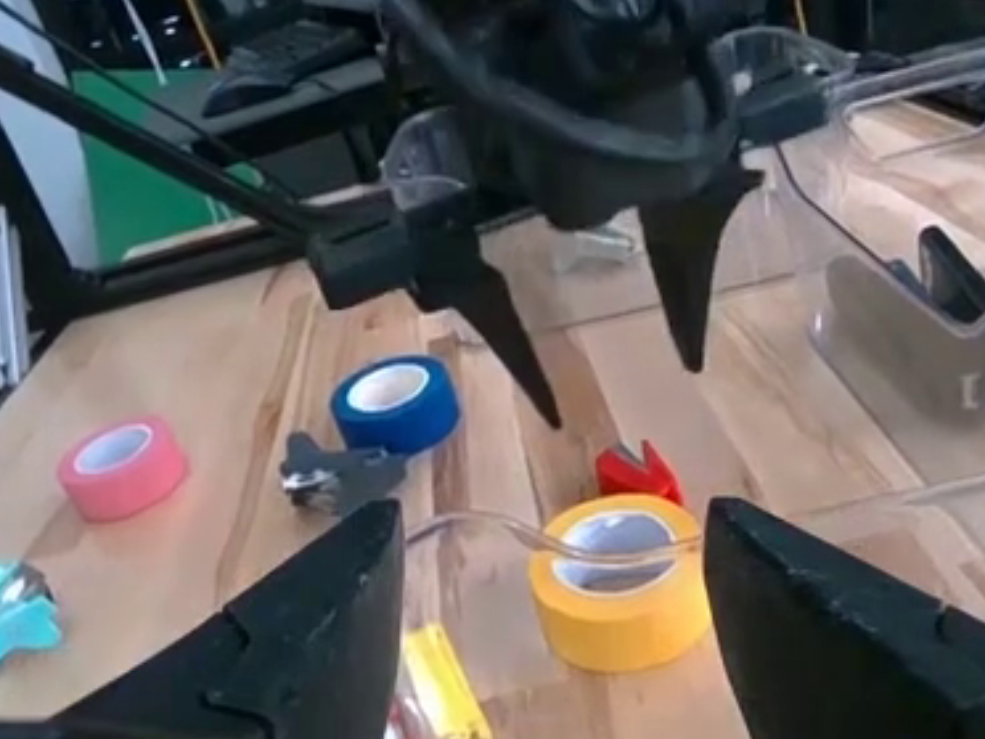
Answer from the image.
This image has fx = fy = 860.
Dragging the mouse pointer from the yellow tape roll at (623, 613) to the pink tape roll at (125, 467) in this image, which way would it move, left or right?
Left.

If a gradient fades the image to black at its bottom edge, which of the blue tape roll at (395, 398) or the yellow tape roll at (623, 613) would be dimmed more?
The yellow tape roll.

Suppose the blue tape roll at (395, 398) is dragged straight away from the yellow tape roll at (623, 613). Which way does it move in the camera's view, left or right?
Left.

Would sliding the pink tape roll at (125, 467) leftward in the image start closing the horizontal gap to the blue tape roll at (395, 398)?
No.

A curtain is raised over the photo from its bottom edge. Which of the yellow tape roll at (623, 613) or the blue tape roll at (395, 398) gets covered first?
The yellow tape roll.

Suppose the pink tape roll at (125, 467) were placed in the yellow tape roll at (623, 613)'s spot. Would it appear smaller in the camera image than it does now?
No.

